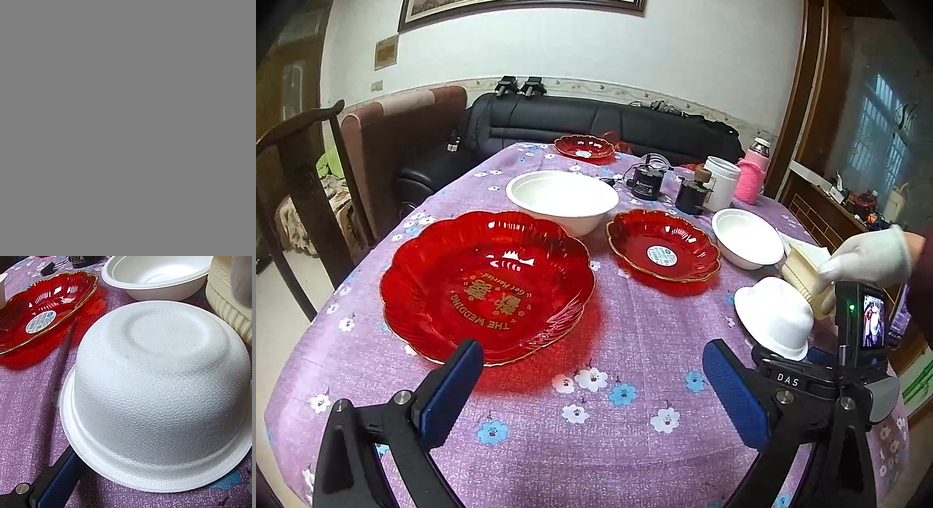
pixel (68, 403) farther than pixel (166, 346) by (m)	0.03
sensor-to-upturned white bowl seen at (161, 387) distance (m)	0.08
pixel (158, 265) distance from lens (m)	0.23
